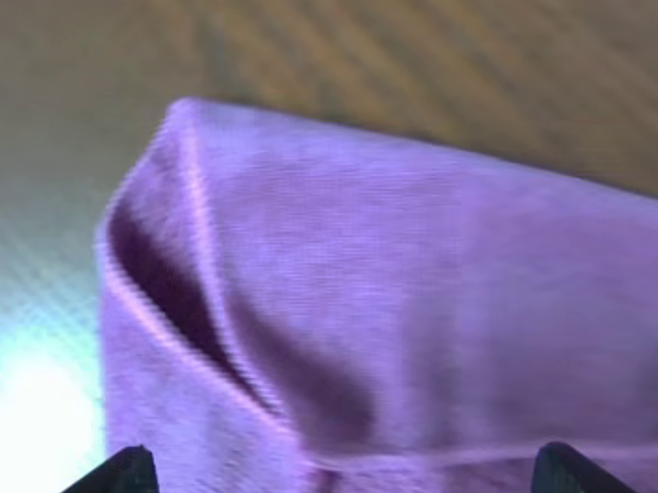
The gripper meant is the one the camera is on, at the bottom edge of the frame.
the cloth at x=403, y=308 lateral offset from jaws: 0.019 metres right
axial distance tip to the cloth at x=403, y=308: 0.088 metres
